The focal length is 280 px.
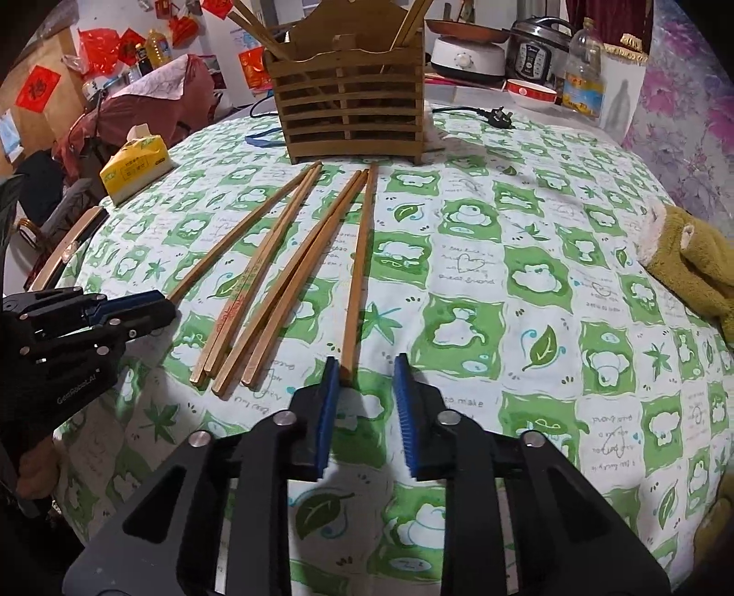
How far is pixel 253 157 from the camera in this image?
29.6 cm

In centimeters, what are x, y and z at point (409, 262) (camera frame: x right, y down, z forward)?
(2.5, -1.8, 16.5)

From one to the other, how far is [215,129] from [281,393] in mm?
605

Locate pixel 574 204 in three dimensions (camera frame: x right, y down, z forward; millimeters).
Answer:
(189, -82, 197)

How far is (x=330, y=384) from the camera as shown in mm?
96

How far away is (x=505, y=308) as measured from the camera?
0.138 metres

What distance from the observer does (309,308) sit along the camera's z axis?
5.94 inches

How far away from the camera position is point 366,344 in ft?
0.440

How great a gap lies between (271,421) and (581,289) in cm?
17.9

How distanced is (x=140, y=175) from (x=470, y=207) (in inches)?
17.73

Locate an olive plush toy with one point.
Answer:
(693, 266)

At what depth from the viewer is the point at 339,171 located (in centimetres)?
24.8

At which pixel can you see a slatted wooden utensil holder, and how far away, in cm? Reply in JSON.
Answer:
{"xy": [349, 115], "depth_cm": 22.8}

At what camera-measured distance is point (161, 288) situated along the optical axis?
6.76 inches

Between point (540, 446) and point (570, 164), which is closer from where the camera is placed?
point (540, 446)

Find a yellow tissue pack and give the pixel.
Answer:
[138, 165]

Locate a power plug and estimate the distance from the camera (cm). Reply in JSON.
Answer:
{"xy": [500, 113], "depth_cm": 31.9}

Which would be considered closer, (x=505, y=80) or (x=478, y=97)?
(x=478, y=97)

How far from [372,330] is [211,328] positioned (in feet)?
0.307

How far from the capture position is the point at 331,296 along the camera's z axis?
0.155 metres

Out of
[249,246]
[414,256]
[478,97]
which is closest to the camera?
[414,256]
